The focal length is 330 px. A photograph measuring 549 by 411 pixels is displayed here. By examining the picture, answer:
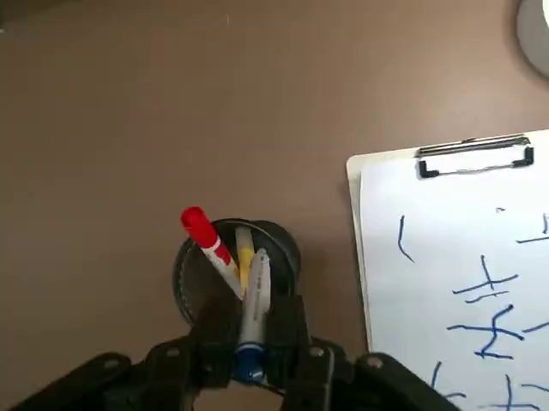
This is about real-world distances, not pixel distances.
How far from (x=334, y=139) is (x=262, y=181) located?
80 millimetres

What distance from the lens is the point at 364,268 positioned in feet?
1.020

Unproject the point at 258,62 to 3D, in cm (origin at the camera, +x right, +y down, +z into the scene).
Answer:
(-1.9, -14.8, 33.2)

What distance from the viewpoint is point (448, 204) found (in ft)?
0.984

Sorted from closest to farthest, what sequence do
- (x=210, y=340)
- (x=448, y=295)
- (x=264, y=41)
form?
(x=210, y=340) → (x=448, y=295) → (x=264, y=41)

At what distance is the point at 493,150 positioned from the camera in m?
0.293

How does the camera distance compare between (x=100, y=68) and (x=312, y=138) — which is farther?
(x=100, y=68)

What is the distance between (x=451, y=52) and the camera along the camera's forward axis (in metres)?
0.305

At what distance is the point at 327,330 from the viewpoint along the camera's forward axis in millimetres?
318

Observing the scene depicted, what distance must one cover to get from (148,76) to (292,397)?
1.165 feet

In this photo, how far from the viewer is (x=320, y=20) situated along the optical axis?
323 millimetres

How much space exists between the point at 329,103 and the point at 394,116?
62mm

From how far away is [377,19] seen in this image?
1.034 feet

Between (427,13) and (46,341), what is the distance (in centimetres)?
51.8

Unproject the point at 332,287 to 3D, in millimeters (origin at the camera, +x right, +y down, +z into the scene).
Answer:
(53, 75, 318)

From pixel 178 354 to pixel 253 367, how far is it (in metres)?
0.028

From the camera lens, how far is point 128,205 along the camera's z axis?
350 millimetres

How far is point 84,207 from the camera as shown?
1.174 ft

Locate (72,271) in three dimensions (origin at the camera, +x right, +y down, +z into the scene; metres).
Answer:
(-0.223, 0.068, 0.359)

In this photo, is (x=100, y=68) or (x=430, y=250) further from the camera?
(x=100, y=68)

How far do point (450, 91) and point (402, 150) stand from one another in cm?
7.0

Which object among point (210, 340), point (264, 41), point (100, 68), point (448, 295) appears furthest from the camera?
point (100, 68)

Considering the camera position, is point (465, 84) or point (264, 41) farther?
point (264, 41)
